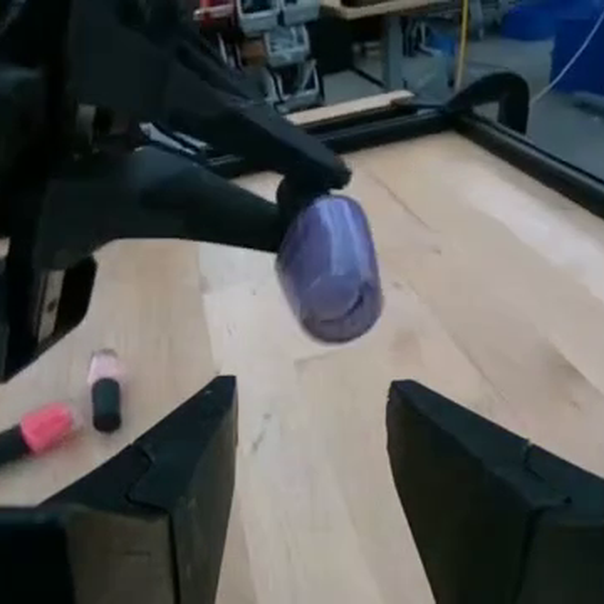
1. Which way do you shift the gripper sideways to widen the gap between it and the dark cap seen at 103,390?
Right.
2. would moving the gripper left put more distance between it and the black cap seen at 15,440? (Y/N)
N.
